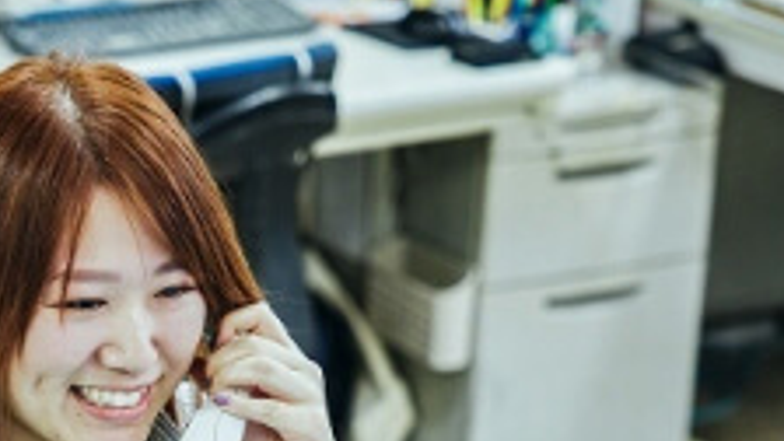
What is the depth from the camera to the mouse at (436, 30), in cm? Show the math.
Opposite edges: (398, 28), (463, 28)
Physical size parallel to the image plane ≈ 9.1 cm
Apparent size = 463 − 398 = 65 px
Focal length ≈ 2920 px
Depth = focal length × physical size / apparent size = 2920 × 9.1 / 65 = 408.8 cm
